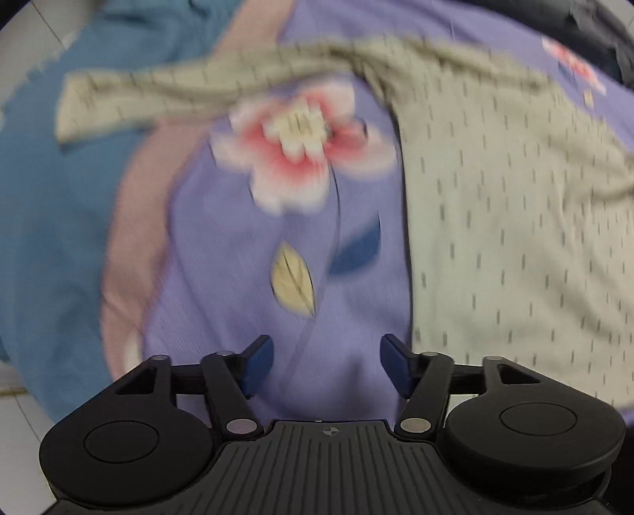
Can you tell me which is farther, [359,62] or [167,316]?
[359,62]

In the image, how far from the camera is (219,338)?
18.8 centimetres

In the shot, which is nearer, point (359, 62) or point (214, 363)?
point (214, 363)

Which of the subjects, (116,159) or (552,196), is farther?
(552,196)

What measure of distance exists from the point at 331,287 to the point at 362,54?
0.254 meters

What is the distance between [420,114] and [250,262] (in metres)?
0.214

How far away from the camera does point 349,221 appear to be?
224mm

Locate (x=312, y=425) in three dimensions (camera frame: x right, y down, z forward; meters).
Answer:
(-0.004, 0.036, 0.064)

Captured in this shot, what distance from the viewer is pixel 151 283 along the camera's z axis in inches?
7.09

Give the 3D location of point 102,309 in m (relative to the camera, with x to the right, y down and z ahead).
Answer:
(-0.161, 0.026, 0.169)

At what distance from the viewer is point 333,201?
227mm

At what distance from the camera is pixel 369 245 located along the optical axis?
220mm

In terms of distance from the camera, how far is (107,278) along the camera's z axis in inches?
6.75

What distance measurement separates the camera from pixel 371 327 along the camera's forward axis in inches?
8.10

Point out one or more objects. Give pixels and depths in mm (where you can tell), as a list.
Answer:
- pink-and-white printed flower [301,150]: 238 mm
- pale green dotted shirt [515,222]: 235 mm
- blue cover [48,198]
- purple floral bedsheet [238,297]: 198 mm

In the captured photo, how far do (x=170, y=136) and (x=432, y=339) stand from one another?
0.269 meters

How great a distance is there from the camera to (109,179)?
6.98 inches

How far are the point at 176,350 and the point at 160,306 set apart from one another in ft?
0.104
